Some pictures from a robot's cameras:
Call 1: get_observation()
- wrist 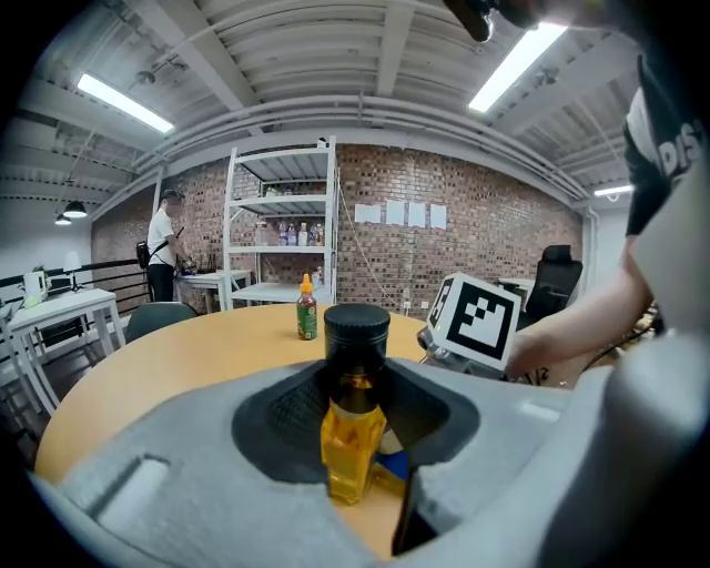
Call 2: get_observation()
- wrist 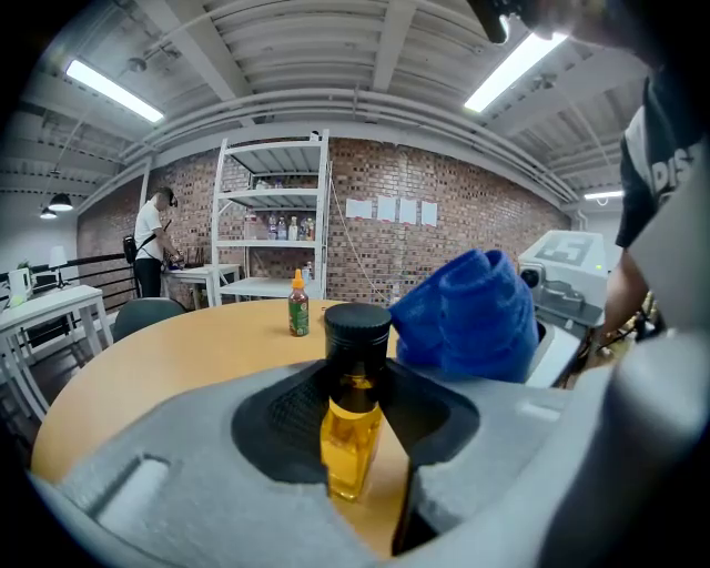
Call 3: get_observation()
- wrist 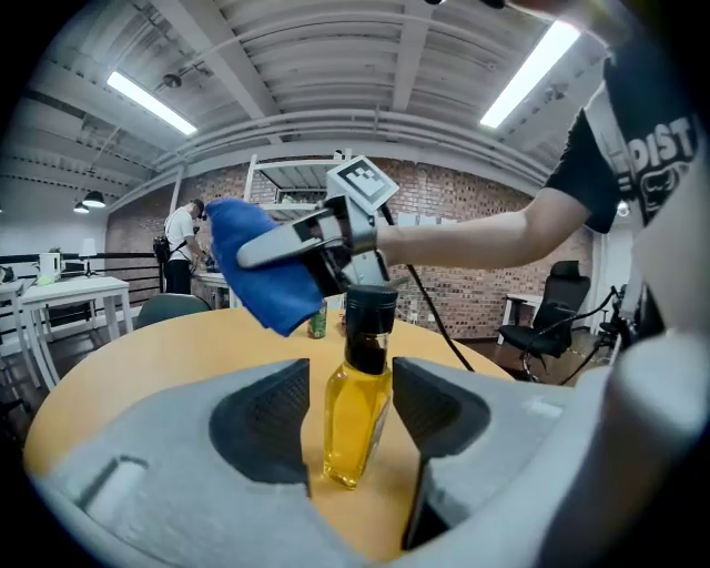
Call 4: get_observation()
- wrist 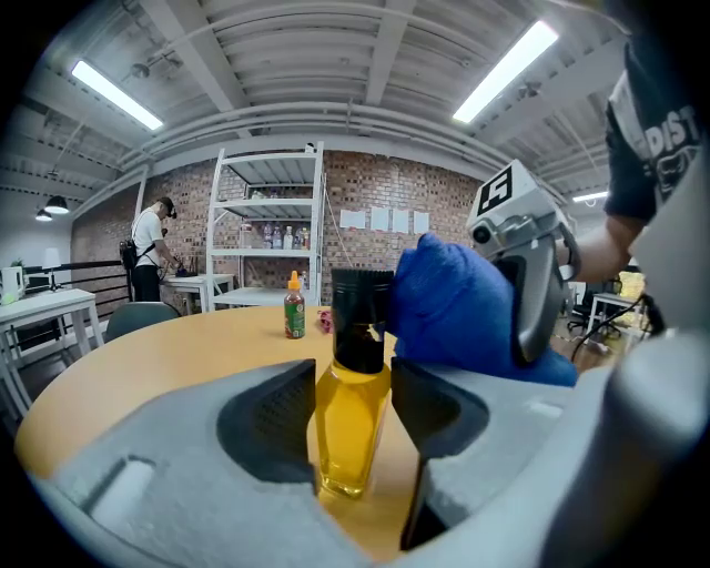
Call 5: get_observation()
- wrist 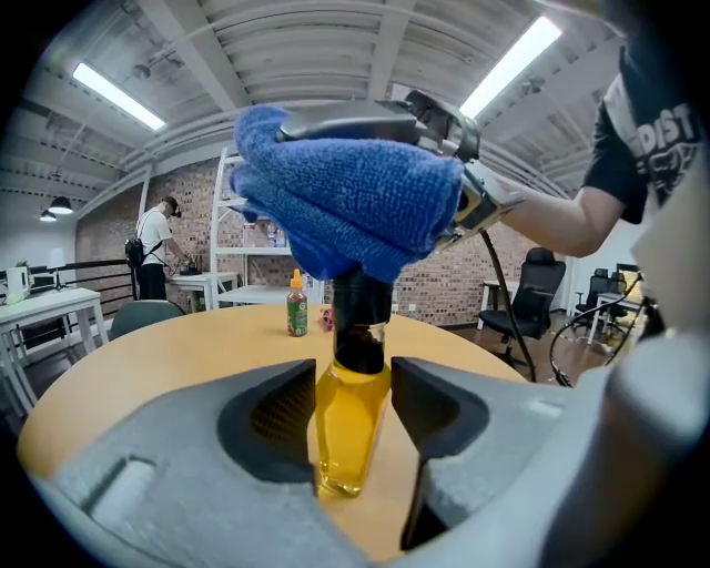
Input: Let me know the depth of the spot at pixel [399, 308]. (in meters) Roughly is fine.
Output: The depth is 2.1 m.
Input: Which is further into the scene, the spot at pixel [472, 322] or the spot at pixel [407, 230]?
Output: It would be the spot at pixel [472, 322].
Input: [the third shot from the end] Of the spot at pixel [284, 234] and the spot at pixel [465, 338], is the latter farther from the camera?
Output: Yes
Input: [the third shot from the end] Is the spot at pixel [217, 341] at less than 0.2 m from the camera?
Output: No
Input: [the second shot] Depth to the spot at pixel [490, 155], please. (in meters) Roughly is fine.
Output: 1.8 m, roughly.
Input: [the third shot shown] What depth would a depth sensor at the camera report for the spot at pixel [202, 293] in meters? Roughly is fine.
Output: Approximately 2.1 m.
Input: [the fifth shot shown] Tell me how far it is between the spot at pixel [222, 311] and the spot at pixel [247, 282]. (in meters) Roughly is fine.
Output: I'd say 1.5 m.
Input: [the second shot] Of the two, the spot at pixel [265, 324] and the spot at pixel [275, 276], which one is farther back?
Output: the spot at pixel [275, 276]
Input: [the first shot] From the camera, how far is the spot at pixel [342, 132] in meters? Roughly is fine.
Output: 1.7 m, roughly.
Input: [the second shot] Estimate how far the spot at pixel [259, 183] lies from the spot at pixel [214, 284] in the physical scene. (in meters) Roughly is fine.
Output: 1.3 m or so.
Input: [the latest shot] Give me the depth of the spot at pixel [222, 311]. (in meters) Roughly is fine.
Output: It's 0.6 m away.
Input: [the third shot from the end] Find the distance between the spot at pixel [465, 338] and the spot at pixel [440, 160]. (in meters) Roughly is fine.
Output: Close to 2.5 m.
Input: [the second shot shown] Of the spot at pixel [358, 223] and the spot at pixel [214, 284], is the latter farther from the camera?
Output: No
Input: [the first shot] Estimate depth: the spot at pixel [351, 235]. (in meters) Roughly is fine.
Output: 1.9 m from the camera.
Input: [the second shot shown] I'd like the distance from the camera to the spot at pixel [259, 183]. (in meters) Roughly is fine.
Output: I'd estimate 1.7 m.
